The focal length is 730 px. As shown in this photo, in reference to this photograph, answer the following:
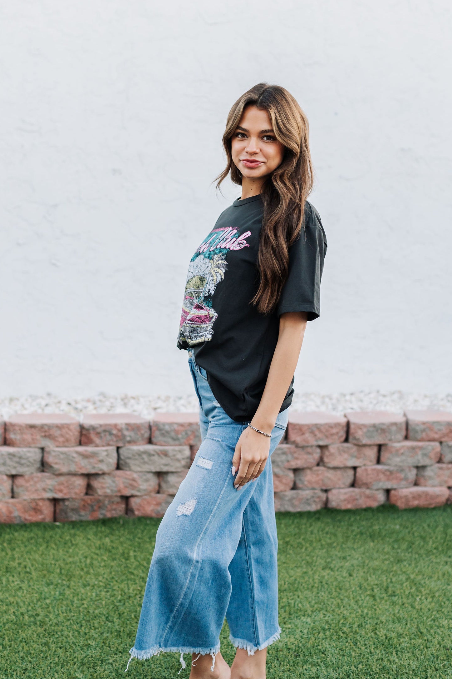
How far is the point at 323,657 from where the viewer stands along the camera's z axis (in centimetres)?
265

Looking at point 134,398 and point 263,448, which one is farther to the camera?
point 134,398

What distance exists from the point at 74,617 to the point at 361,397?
246 centimetres

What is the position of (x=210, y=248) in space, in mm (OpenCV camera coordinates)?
(-45, -269, 2141)

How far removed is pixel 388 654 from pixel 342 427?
1.54 m

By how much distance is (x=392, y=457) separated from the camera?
4181mm

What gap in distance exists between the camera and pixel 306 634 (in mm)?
2808

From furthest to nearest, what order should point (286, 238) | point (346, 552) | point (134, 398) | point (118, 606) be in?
point (134, 398) → point (346, 552) → point (118, 606) → point (286, 238)

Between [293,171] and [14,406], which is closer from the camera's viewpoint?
[293,171]

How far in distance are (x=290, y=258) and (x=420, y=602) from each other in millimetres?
1834

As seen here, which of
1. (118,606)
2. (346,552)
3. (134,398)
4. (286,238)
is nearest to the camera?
(286,238)

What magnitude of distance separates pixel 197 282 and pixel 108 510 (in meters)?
2.10

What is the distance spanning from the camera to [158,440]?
3861 millimetres

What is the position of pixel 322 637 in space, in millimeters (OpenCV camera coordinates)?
(369, 1135, 2782)

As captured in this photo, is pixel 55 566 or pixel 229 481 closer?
pixel 229 481

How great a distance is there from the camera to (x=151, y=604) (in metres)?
2.08

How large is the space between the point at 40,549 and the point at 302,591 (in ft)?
4.11

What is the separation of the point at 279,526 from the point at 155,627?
184 centimetres

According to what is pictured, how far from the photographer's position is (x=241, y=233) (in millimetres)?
2084

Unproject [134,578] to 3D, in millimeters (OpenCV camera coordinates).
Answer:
(-403, 1049, 3201)

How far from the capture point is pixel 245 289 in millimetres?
2061

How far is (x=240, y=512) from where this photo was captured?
215 centimetres

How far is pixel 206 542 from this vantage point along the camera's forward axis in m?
2.05
